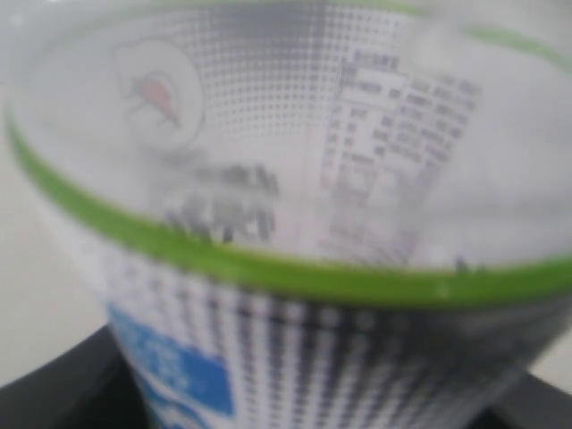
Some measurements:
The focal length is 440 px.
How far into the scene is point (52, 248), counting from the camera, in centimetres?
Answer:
23.7 cm
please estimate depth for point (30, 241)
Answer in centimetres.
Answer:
24.2 cm
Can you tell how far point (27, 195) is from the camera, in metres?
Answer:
0.272 m
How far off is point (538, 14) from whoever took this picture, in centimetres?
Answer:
42.2 cm
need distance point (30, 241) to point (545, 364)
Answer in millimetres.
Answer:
254 mm
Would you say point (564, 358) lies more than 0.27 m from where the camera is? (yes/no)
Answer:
no
